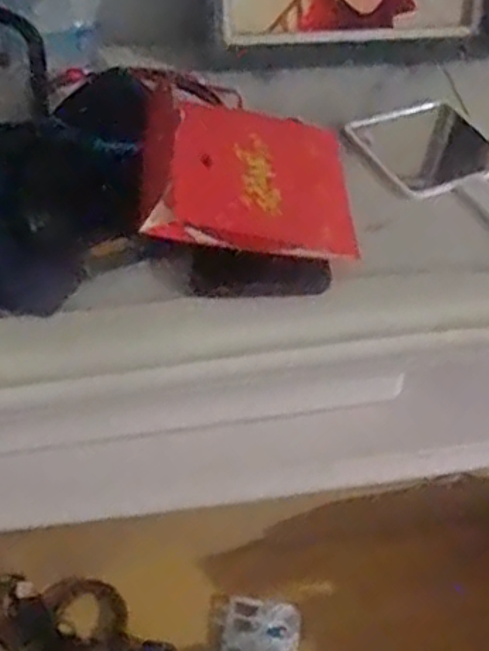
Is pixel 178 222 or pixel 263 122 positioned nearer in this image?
pixel 178 222

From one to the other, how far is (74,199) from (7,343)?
0.09m

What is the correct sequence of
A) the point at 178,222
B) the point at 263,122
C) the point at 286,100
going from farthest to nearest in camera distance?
1. the point at 286,100
2. the point at 263,122
3. the point at 178,222

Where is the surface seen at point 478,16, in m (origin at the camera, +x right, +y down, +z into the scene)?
(0.178, -0.236, 0.626)

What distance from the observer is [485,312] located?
1.558 ft

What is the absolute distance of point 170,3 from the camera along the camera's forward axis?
1.970 ft

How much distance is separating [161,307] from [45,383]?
0.07 metres

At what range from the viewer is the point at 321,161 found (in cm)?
53.2

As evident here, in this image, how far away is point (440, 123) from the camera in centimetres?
71.6

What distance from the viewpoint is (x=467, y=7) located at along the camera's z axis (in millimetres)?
625

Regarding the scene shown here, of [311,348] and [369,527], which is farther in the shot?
[369,527]

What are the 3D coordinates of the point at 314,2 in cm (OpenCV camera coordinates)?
(5.2, -24.1, 62.1)

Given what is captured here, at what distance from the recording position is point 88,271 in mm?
470

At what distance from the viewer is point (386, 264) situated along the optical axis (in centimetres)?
48.6

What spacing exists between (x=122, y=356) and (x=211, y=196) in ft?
0.34

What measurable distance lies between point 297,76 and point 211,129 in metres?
0.13

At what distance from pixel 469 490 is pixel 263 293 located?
10.66 inches

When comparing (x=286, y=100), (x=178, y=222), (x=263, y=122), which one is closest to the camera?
(x=178, y=222)

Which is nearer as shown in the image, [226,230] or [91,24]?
[226,230]

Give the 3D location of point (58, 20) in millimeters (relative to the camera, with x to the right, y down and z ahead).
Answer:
(-126, -208, 581)

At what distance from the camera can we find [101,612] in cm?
62.6

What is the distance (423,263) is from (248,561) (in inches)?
11.22

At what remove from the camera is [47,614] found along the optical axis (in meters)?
0.62
